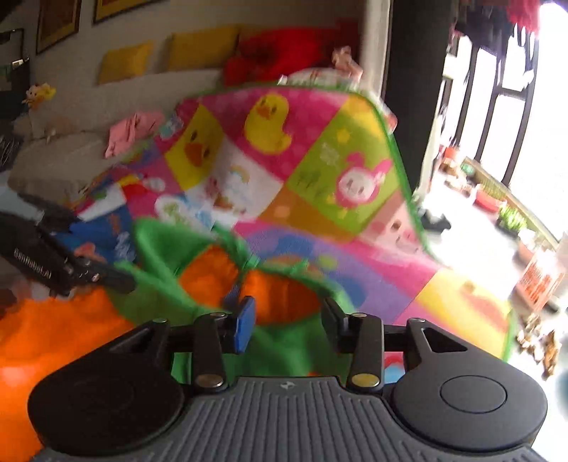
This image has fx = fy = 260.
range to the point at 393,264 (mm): 315
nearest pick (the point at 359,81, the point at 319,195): point at 319,195
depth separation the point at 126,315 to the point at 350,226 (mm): 352
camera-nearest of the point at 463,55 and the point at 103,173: point at 103,173
